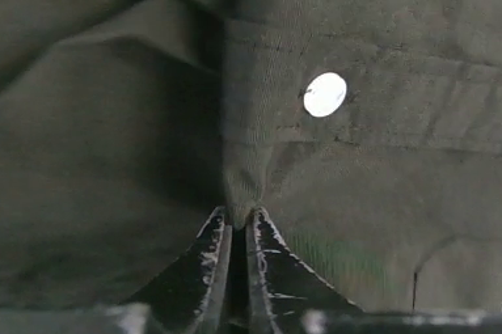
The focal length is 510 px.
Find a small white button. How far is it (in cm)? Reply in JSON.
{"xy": [325, 92], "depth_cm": 13.7}
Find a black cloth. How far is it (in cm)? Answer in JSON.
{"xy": [77, 33], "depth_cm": 13.5}
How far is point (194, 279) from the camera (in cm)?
9.2
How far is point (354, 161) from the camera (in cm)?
15.6
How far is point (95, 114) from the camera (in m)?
0.14
